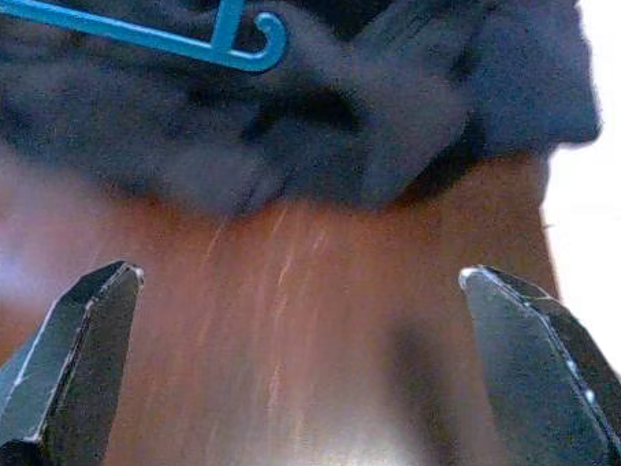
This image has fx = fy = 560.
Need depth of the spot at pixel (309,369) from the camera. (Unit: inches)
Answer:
The camera is 9.6 in from the spot at pixel (309,369).
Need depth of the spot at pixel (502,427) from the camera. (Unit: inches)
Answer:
The camera is 3.8 in from the spot at pixel (502,427).
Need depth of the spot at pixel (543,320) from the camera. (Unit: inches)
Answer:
The camera is 3.4 in from the spot at pixel (543,320).
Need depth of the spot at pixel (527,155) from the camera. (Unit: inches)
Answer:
The camera is 9.5 in from the spot at pixel (527,155).
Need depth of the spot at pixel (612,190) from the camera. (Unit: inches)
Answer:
The camera is 36.6 in from the spot at pixel (612,190).
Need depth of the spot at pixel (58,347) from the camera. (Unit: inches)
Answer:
The camera is 3.0 in from the spot at pixel (58,347).
